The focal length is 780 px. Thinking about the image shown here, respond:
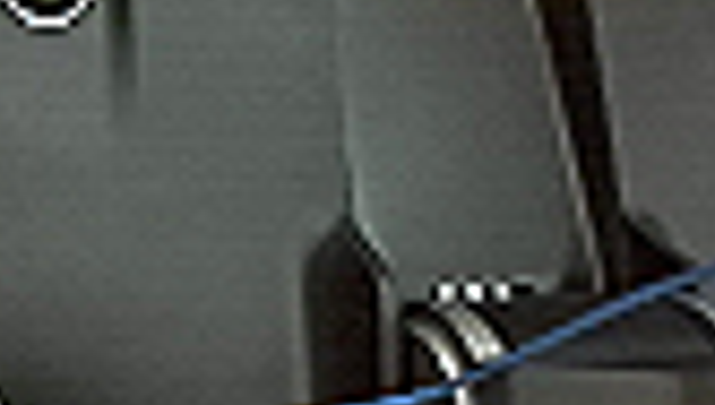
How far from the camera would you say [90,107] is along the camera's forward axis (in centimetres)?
41.3

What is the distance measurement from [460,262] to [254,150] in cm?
15.5

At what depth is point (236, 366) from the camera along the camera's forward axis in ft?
1.331

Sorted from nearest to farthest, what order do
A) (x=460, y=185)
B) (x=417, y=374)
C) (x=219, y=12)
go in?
(x=417, y=374) < (x=219, y=12) < (x=460, y=185)

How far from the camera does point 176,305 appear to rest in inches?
15.91

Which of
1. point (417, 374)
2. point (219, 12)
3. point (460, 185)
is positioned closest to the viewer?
point (417, 374)

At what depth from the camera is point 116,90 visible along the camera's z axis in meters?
0.421

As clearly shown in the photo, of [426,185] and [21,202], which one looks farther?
[426,185]

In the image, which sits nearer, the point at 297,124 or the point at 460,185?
the point at 297,124

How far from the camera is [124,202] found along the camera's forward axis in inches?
16.10

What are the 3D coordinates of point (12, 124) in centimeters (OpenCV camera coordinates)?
(-18.2, -4.2, 39.4)

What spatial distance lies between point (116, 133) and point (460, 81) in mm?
248

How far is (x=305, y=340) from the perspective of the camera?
1.387 ft

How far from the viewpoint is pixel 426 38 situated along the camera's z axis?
555 mm

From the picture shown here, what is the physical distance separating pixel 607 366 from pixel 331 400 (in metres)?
0.144

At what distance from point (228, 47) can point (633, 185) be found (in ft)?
0.942

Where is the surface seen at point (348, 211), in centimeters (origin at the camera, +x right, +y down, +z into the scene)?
(-0.6, 0.5, 45.4)

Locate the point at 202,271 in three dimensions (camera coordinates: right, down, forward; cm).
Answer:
(-8.4, 3.7, 41.4)

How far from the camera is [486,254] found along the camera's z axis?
52.1 centimetres

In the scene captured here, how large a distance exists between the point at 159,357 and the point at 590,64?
0.360 metres

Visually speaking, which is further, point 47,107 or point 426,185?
point 426,185

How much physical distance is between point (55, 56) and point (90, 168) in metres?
0.065

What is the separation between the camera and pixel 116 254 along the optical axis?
400 millimetres
